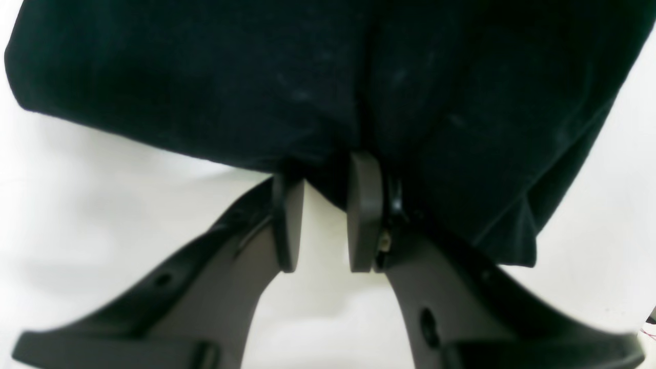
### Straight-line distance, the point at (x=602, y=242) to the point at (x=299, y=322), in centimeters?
About 15.5 cm.

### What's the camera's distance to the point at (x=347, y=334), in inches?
About 5.4 in.

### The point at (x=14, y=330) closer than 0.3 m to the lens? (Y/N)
Y.

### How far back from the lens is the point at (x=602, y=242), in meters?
About 0.136 m.

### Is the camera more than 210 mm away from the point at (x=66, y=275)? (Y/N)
N.

